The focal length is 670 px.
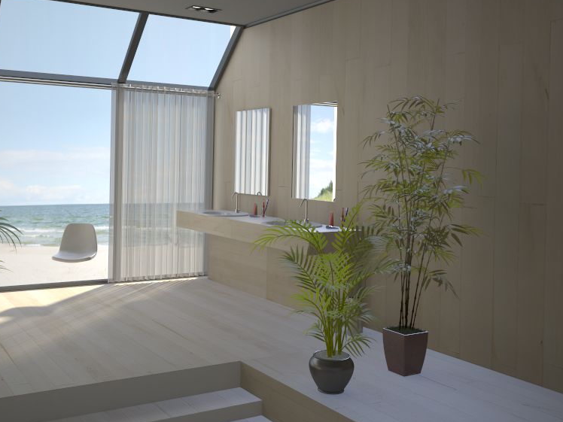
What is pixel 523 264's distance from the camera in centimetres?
423

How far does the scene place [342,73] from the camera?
561 centimetres

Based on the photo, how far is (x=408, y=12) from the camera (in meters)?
4.96

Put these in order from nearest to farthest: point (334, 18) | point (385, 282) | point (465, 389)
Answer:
point (465, 389)
point (385, 282)
point (334, 18)

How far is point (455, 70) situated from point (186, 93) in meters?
3.43

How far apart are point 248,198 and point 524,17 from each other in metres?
3.52

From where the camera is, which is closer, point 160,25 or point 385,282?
point 385,282

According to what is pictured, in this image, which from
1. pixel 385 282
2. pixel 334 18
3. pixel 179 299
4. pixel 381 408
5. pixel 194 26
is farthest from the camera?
pixel 194 26

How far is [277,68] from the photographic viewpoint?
6.43 metres

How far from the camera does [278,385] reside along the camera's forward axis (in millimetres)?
4068

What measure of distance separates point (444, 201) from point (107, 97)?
14.0m

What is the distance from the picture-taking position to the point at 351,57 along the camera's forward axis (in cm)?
552

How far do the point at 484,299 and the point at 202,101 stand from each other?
399 cm

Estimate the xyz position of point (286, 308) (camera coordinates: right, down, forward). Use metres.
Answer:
(0.04, 0.87, 6.05)

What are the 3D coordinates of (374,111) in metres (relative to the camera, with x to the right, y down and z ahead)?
(0.74, -0.79, 5.30)

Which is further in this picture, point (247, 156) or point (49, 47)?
point (49, 47)

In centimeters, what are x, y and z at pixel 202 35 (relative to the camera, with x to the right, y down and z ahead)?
(-207, -461, 1719)

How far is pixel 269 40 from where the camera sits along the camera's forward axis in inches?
257

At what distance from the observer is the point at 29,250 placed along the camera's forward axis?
16242 mm

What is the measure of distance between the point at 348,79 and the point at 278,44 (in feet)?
3.80

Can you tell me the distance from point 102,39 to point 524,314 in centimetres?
1453

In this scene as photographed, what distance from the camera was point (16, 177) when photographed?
15959mm

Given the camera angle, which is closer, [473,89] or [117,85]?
[473,89]
